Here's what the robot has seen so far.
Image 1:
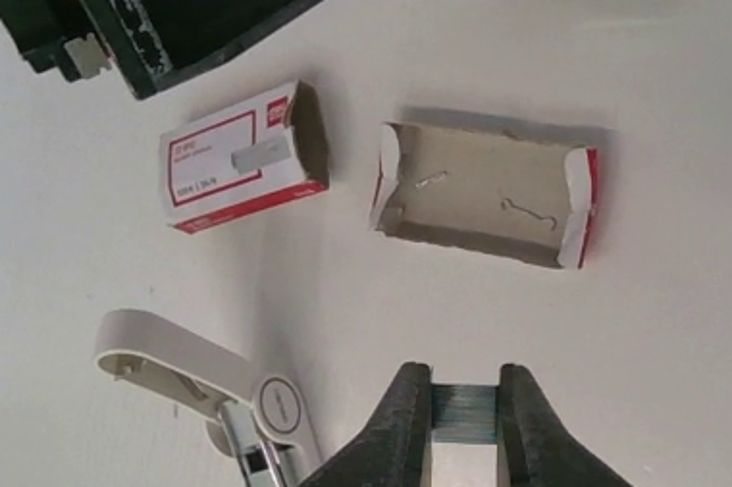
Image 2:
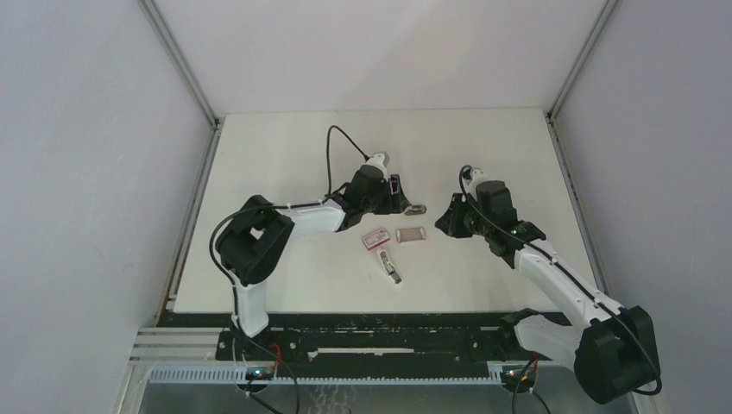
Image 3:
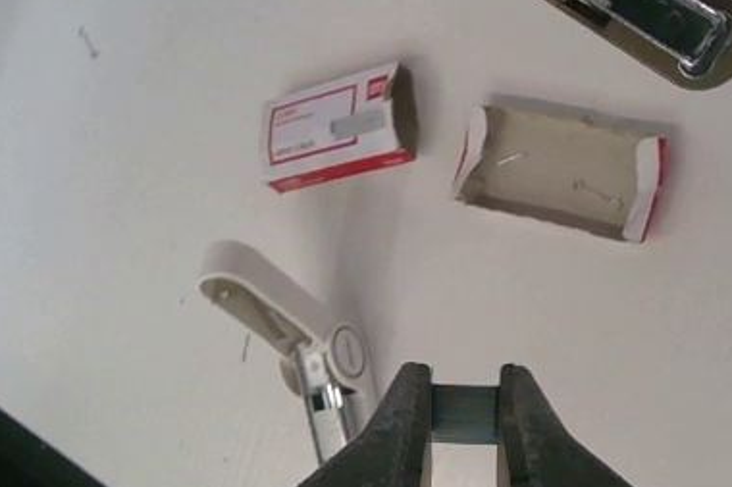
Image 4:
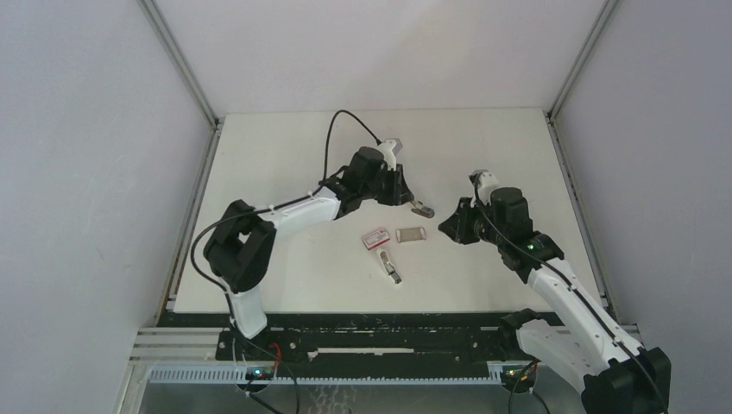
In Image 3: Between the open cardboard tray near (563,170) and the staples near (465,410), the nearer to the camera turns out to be the staples.
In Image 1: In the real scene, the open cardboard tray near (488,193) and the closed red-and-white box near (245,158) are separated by 0.090 meters, point to point.
